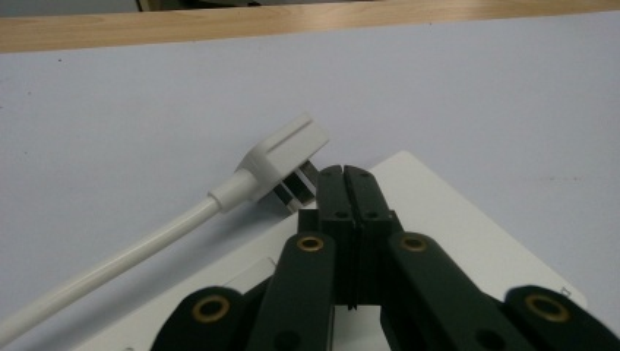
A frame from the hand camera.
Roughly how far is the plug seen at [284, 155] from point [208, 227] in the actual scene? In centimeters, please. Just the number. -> 5
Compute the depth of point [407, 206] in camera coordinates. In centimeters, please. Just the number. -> 12
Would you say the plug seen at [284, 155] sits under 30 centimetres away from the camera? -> yes
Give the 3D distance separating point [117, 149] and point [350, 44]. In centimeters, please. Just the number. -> 18
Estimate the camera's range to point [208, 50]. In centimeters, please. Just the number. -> 22
